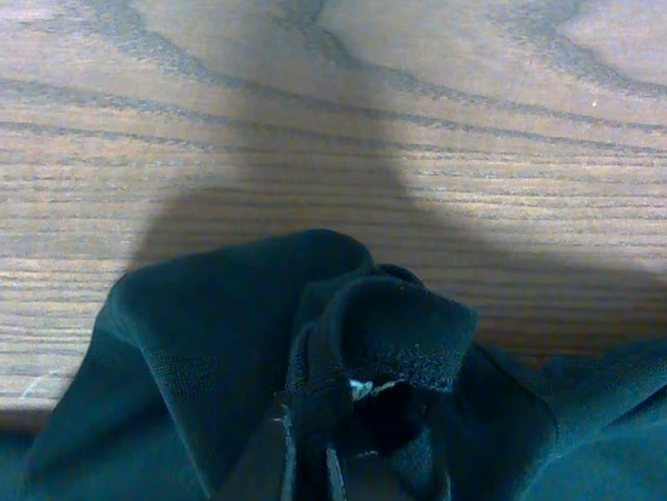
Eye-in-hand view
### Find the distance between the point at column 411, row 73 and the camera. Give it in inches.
8.5 in.

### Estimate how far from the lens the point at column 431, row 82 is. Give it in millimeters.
216 mm.

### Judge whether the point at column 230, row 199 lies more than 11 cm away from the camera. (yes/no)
Yes.

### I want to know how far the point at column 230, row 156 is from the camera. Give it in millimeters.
211 mm.

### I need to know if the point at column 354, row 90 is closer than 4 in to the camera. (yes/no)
No.

